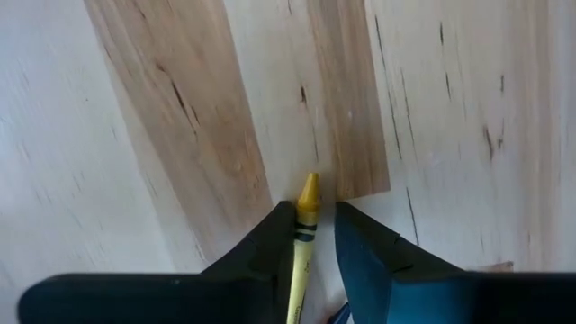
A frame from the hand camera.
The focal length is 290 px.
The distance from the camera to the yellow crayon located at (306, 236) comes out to 0.102 m.
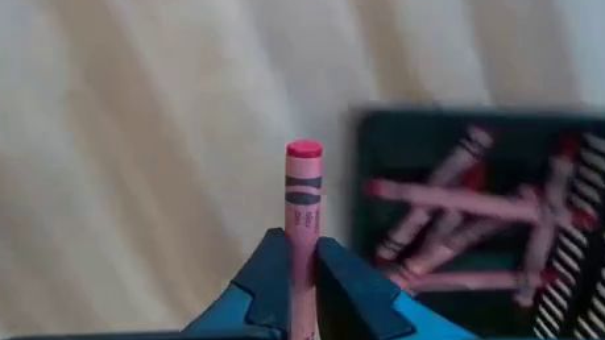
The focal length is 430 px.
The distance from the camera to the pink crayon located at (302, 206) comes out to 0.104 m.
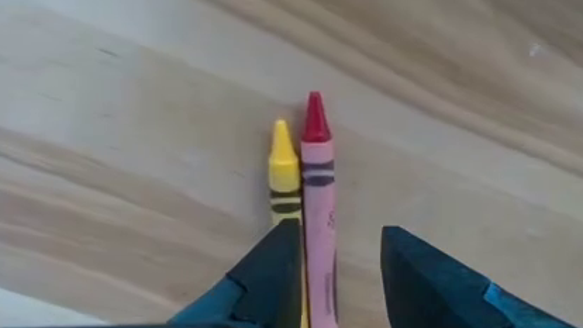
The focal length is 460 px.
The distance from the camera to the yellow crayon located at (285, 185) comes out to 0.121 m.
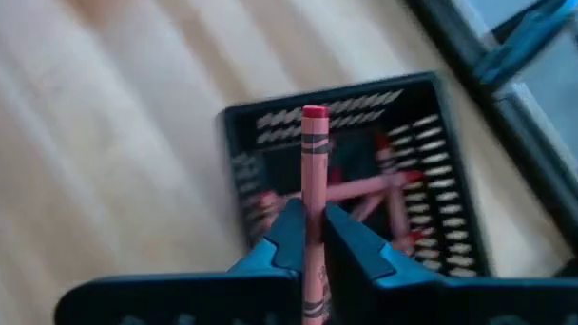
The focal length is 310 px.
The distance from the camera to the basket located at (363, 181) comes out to 0.176 m.
